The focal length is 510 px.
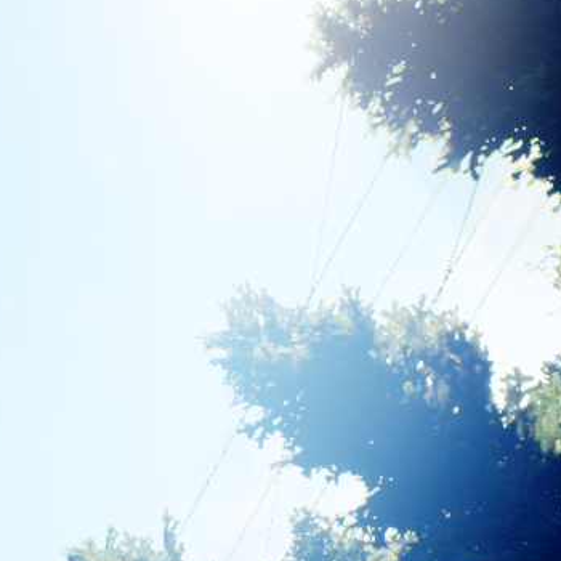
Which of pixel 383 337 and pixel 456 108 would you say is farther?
pixel 456 108

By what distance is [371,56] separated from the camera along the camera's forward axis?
968cm

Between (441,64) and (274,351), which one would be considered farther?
(441,64)

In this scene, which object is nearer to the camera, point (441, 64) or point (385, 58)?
point (441, 64)

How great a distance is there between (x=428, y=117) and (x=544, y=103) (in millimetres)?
1769

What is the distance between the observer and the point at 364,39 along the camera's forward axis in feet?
31.6

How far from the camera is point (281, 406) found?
779 centimetres

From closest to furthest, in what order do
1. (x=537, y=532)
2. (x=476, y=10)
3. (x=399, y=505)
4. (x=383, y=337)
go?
(x=537, y=532) → (x=399, y=505) → (x=383, y=337) → (x=476, y=10)

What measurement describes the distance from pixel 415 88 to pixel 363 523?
6.90m

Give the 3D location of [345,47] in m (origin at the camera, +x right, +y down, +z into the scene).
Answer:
(1.05, -4.06, 10.12)

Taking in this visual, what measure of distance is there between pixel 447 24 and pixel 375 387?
5210 millimetres

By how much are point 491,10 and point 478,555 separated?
6.37 meters

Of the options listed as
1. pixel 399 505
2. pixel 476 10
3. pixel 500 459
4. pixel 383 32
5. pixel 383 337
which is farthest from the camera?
pixel 383 32

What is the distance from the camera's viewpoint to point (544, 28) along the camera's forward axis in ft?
23.2

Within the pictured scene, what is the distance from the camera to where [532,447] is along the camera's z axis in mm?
6308

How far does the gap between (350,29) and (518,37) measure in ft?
9.98

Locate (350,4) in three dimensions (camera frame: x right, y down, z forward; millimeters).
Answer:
(1083, -4636, 9828)

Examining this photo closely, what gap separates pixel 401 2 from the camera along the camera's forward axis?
815 cm

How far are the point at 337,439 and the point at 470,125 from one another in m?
5.52

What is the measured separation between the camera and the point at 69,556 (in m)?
9.36

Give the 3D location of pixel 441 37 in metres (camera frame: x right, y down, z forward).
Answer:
(2.22, -3.40, 8.39)

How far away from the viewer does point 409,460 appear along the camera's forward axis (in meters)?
6.29

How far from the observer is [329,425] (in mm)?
7487
